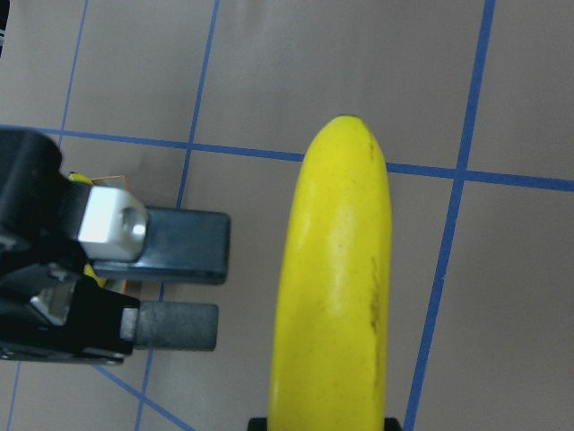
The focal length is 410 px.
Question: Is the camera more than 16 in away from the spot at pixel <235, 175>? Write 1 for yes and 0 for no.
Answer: 1

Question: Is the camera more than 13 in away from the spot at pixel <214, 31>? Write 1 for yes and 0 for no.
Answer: 1

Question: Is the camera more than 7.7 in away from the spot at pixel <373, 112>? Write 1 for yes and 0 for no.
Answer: 1

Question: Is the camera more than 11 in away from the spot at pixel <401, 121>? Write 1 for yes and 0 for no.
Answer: 1

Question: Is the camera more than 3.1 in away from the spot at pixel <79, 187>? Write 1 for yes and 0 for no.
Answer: 1

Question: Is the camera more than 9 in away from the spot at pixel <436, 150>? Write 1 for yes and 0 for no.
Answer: 1

